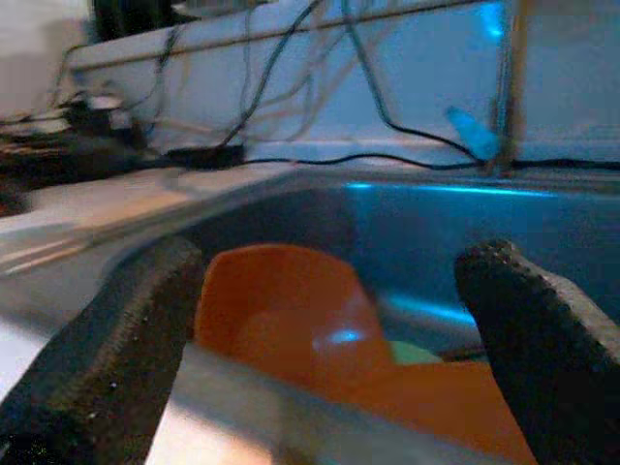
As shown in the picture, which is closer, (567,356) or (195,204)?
(567,356)

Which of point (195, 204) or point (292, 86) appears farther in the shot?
point (292, 86)

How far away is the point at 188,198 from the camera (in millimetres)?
460

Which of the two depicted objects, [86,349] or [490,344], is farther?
[490,344]

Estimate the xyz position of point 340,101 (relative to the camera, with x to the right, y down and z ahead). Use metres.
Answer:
(0.044, -0.179, 0.562)

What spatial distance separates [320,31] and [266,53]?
9.4cm

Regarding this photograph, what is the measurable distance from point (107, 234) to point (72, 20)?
76.3 cm

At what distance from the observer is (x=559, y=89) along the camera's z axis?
0.439 metres

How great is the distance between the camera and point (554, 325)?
0.223 ft

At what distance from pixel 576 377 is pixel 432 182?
1.316ft

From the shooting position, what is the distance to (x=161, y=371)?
0.075m

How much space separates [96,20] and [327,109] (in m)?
0.590

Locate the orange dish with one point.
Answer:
[282, 310]

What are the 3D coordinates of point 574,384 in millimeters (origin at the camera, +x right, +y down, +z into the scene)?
(44, 26, 64)

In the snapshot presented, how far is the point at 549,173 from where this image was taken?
16.84 inches

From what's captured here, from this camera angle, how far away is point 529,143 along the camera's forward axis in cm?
46.4

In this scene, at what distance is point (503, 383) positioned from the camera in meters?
0.085

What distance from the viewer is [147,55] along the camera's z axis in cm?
70.6
